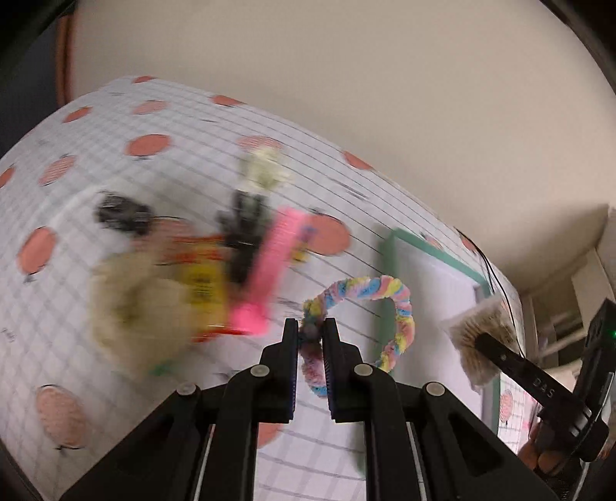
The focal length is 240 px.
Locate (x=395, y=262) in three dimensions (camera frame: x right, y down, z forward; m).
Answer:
(0.104, -0.003, 0.261)

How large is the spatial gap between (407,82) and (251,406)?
493 mm

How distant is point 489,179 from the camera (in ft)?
1.205

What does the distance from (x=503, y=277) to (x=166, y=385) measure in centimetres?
67.4

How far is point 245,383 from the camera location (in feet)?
0.233

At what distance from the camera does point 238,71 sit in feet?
1.235

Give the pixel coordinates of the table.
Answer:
(115, 154)

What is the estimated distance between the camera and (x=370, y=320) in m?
0.245

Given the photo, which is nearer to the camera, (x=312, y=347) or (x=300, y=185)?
(x=312, y=347)

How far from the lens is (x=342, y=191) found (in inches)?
13.24

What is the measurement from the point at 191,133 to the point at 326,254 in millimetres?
278

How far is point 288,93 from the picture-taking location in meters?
0.392

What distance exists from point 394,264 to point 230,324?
188 mm

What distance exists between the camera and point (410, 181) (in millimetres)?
454

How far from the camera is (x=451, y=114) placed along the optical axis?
31.6 centimetres

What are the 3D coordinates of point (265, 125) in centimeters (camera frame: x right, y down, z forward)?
(-7.2, -24.5, 36.2)

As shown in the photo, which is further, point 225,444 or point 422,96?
point 422,96

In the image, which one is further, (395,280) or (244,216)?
(244,216)
